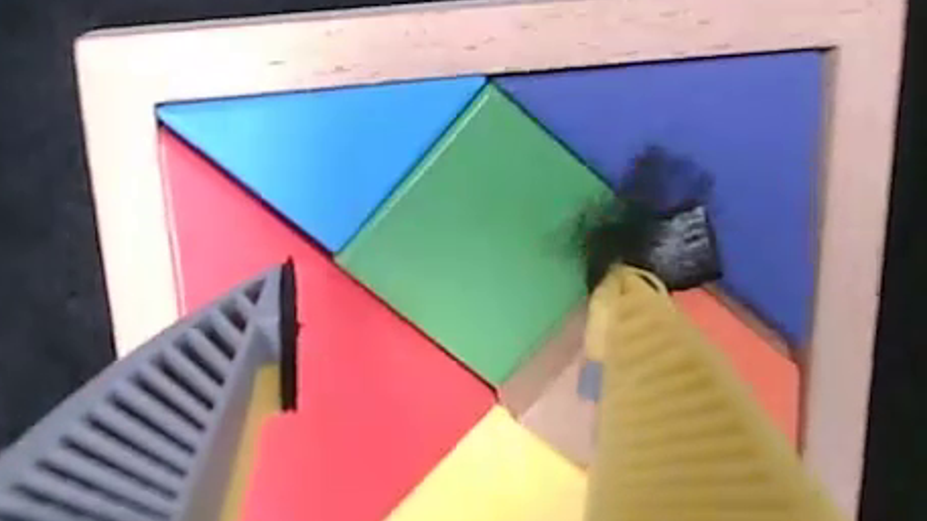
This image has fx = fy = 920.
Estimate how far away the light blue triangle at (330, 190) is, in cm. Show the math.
Physical span ≈ 2.4 cm
Edge pixels: (321, 91), (336, 251)
Span in pixels = √((336 - 321)² + (251 - 91)²) = 161 px
Distance from the camera = focal length × physical span / span in pixels = 920 × 2.4 / 161 = 13.7 cm
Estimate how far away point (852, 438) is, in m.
0.152
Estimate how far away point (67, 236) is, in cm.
14.1
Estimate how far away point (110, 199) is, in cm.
13.3
